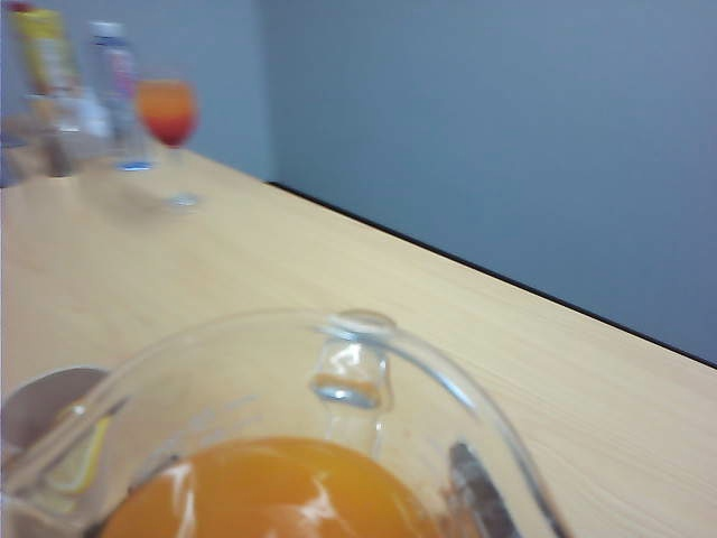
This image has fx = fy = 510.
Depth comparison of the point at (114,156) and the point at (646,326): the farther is the point at (646,326).
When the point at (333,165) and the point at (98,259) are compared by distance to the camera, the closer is the point at (98,259).
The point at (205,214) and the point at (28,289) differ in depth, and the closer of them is the point at (28,289).
